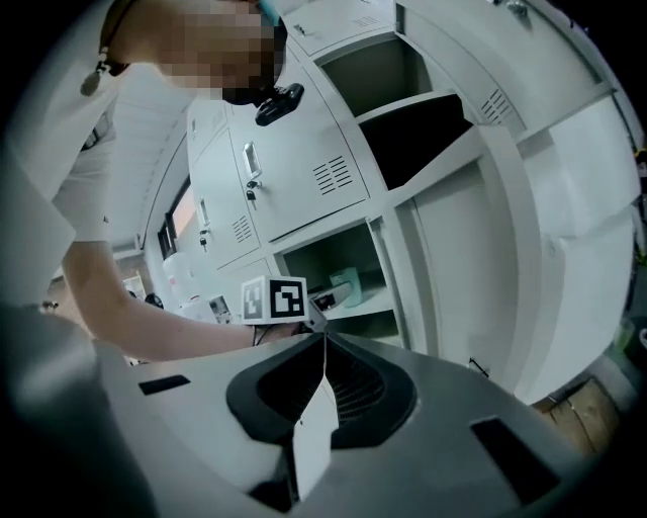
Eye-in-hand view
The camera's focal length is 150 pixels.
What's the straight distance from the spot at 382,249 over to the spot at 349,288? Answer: roughly 0.102 meters
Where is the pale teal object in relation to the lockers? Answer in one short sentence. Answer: It is inside an open locker compartment.
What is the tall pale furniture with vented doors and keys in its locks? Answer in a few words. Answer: A set of lockers
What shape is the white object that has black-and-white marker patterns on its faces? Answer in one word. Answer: Cube
